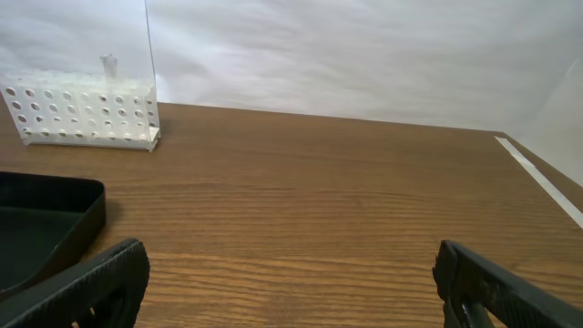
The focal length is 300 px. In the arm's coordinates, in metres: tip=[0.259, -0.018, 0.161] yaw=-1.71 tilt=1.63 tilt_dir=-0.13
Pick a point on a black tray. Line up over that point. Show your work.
Black tray: pixel (51, 205)
Going straight down, the gripper lands: below the image
Gap right in the image ≈ -0.258 m
Gap up in the image ≈ 0.167 m
Image right, in the arm's axes = (cos(yaw), sin(yaw)) = (cos(-1.71), sin(-1.71)) = (-0.139, -0.990)
Image up, in the arm's axes = (-sin(yaw), cos(yaw)) = (0.990, -0.139)
Move = gap right × image right + gap up × image up = -0.258 × (-0.139, -0.990) + 0.167 × (0.990, -0.139) = (0.201, 0.232) m
New position = tip + move = (0.259, -0.018) + (0.201, 0.232) = (0.460, 0.214) m
Length of the move = √(0.201² + 0.232²) = 0.307 m
Lined up before the move (within 0.02 m)? 0.307 ≥ 0.02, so no
